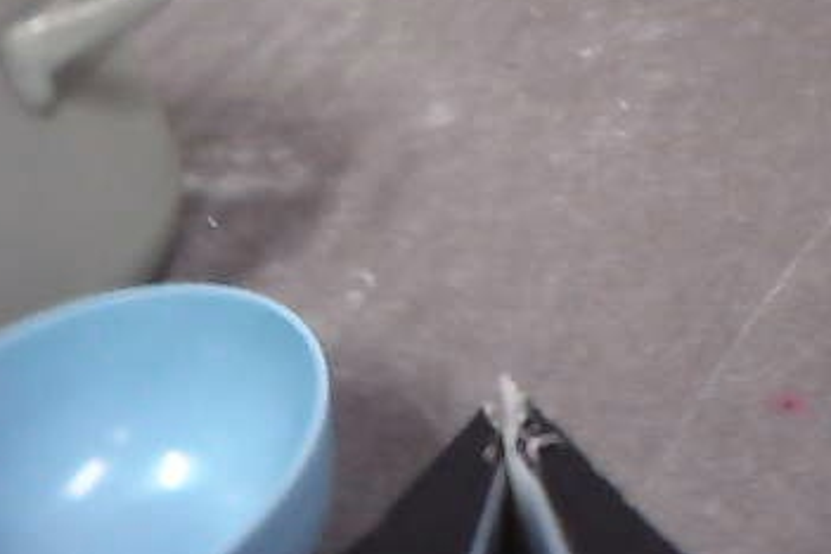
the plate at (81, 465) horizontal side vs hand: left
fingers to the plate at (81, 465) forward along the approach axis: 13.9 cm
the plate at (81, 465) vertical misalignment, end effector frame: down: 9.7 cm
